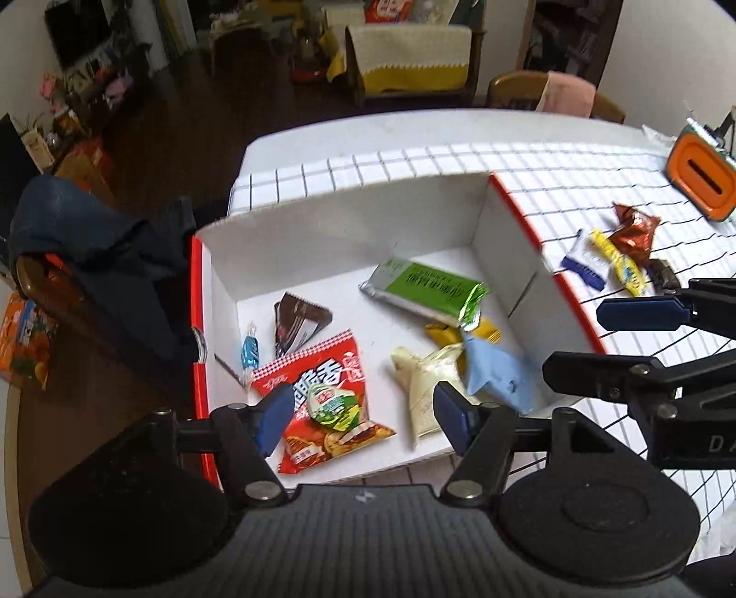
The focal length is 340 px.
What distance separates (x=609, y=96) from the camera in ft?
2.987

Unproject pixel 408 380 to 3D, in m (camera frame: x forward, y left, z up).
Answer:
(0.284, -0.037, -0.061)

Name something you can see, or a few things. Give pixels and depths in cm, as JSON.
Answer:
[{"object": "dark triangular packet", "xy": [299, 322], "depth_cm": 30.1}, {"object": "cream pouch", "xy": [423, 382], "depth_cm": 25.9}, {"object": "red snack bag", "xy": [322, 382], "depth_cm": 27.2}, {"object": "green bar", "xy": [423, 290], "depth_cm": 31.3}, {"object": "white cardboard box", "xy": [340, 221], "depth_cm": 30.4}, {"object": "yellow packet", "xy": [487, 331], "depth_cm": 30.5}]

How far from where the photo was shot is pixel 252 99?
6.620 feet

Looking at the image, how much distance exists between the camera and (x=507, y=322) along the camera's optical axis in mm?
330

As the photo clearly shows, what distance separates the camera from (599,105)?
2.145 feet

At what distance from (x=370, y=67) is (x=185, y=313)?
166.8 centimetres

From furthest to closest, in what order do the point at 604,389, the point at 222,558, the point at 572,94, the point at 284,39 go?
the point at 284,39
the point at 572,94
the point at 604,389
the point at 222,558

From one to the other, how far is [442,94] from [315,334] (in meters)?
2.034

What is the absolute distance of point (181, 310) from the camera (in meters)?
0.688

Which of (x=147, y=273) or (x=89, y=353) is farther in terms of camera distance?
(x=89, y=353)

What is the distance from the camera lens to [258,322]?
33.7 cm

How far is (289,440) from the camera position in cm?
24.9

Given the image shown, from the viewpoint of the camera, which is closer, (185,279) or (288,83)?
(185,279)

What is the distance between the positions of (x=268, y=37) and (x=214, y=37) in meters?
0.523

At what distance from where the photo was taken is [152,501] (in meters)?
0.051

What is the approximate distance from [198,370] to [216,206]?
78.7 cm

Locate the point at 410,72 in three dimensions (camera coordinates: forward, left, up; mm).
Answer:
(1628, -263, 1333)
